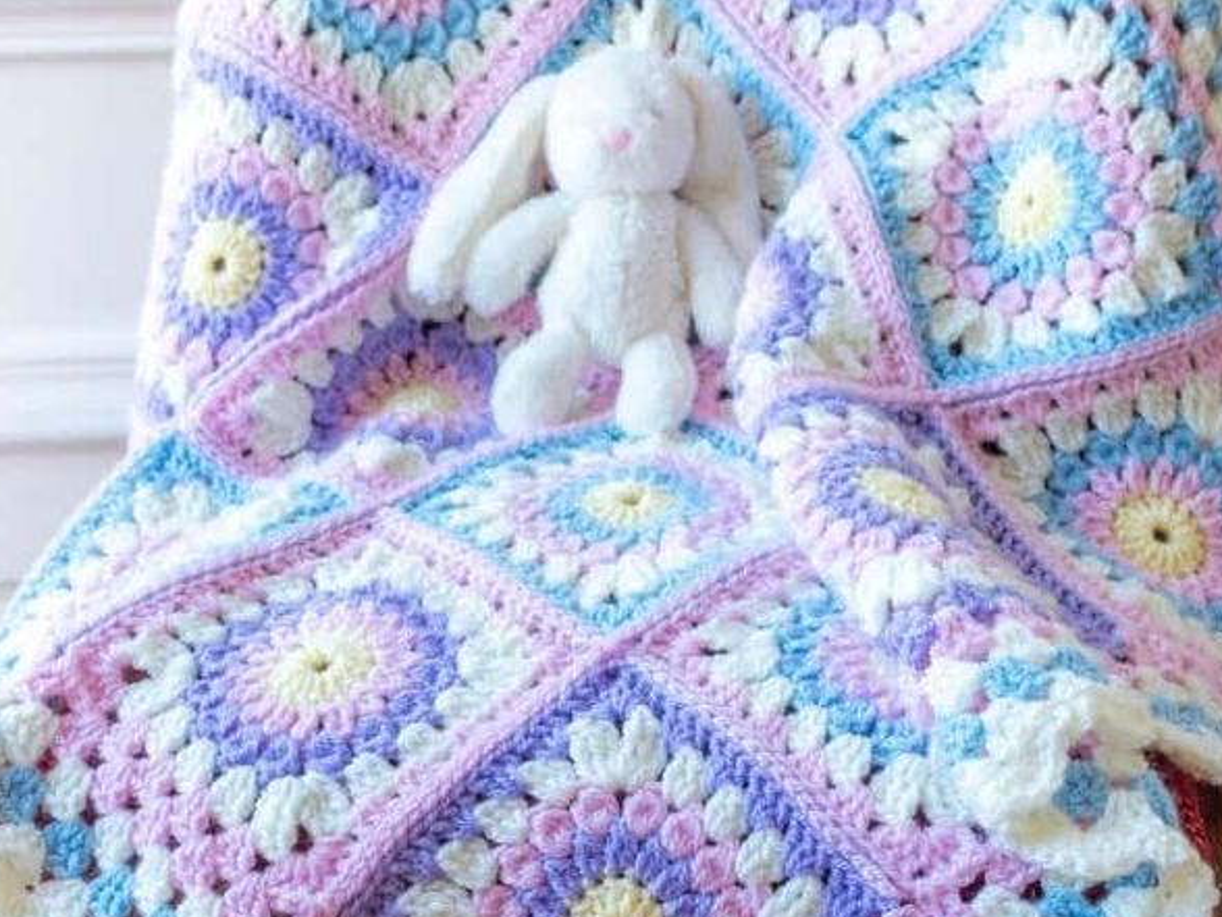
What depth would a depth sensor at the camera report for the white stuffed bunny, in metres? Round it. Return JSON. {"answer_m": 1.5}
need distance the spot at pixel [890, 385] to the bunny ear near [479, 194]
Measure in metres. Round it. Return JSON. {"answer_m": 0.2}
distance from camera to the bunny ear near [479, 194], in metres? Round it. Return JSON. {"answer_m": 1.6}
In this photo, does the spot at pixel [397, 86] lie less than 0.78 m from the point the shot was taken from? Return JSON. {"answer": false}
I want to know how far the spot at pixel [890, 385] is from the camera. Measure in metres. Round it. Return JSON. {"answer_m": 1.5}
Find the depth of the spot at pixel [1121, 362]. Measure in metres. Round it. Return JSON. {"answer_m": 1.5}
